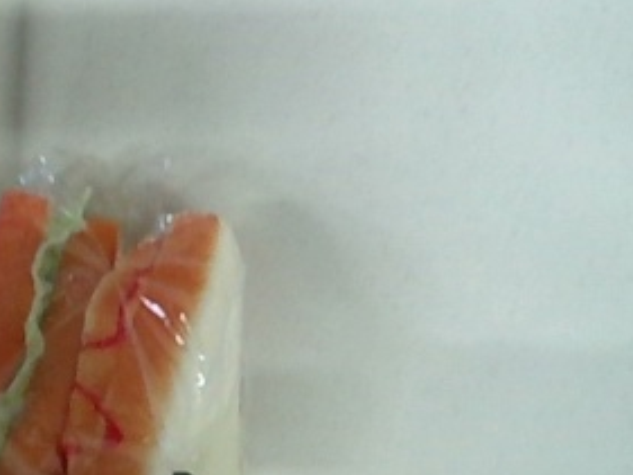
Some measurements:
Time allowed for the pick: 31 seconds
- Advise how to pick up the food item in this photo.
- Grip it gently by its sides so that the soft food isn't squashed.
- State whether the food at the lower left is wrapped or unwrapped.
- wrapped in clear plastic
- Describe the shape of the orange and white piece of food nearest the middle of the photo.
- It is a tall, thick slab with a slanted top edge.
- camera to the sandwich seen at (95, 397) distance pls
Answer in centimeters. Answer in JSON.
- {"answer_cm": 13.8}
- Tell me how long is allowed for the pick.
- 31 seconds
